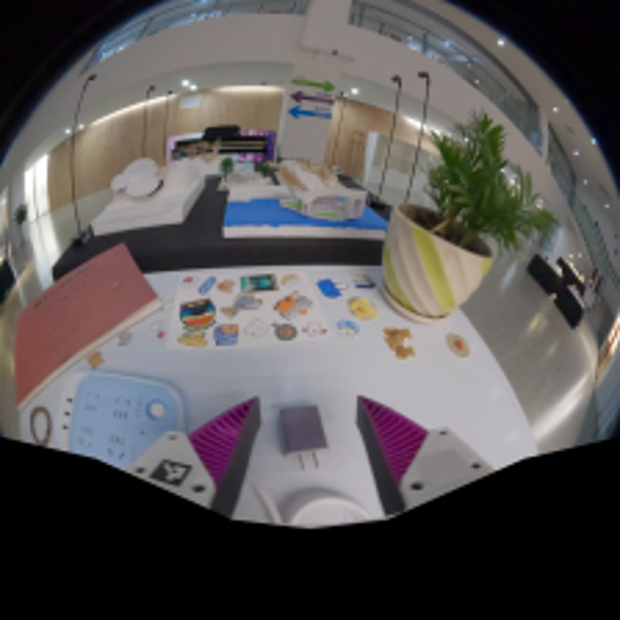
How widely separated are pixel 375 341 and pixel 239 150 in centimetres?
319.8

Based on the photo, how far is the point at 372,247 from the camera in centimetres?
59.7

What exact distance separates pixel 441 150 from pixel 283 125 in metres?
2.95

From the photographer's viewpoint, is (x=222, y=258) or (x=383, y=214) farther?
(x=383, y=214)

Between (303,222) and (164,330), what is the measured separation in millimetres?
412

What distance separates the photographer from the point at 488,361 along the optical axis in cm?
32.3

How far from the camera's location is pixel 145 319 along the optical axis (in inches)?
11.31

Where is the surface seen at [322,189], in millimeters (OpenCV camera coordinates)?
(32, -305, 567)

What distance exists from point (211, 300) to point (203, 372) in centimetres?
12.3

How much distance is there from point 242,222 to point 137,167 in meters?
0.48

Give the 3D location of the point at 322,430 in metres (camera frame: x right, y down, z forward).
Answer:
(0.011, 0.108, 0.197)

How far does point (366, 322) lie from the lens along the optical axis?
352mm

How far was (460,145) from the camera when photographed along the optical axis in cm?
22.2

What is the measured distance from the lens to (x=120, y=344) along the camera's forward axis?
0.810ft

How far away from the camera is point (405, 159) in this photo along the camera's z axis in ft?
13.51

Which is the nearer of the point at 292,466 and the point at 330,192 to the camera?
the point at 292,466

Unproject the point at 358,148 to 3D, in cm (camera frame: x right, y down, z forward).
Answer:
(102.6, -341.3, 423.3)

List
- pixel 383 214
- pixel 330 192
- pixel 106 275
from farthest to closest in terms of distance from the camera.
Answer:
1. pixel 383 214
2. pixel 330 192
3. pixel 106 275

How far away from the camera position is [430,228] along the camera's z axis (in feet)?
1.21

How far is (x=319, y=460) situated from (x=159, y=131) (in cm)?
537.2

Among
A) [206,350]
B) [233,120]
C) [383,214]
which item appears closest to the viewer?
[206,350]

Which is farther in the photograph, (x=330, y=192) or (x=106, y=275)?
(x=330, y=192)

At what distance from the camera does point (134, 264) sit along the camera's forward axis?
13.88 inches
